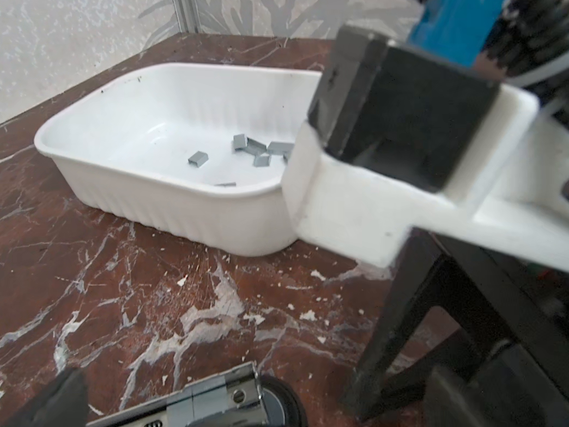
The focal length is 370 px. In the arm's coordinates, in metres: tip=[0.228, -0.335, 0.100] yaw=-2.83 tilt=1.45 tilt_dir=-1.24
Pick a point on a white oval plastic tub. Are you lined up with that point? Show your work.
White oval plastic tub: pixel (121, 144)
Going straight down, the gripper lands: below the picture
Error right in the picture ≈ -0.148 m
Error up in the picture ≈ 0.285 m
Picture right, in the arm's axes = (cos(yaw), sin(yaw)) = (cos(-2.83), sin(-2.83)) = (-0.952, -0.307)
Picture up, in the arm's axes = (-sin(yaw), cos(yaw)) = (0.307, -0.952)
Move = error right × picture right + error up × picture up = -0.148 × (-0.952, -0.307) + 0.285 × (0.307, -0.952) = (0.228, -0.226) m
New position = tip + move = (0.228, -0.335) + (0.228, -0.226) = (0.456, -0.561) m
Distance to move = √(0.228² + (-0.226)²) = 0.321 m
Lined up (within 0.02 m)? 0.321 ≥ 0.02, so no
